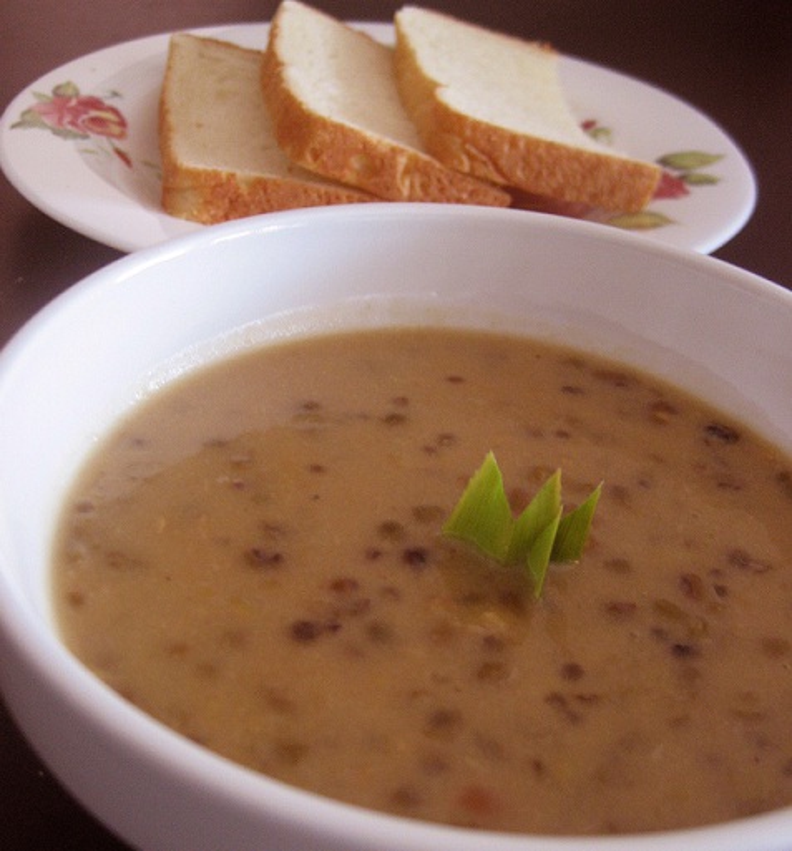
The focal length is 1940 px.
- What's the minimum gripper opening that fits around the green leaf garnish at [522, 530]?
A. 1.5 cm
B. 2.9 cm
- B.
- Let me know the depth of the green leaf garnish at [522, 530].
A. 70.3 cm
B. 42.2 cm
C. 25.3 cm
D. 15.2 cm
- B.
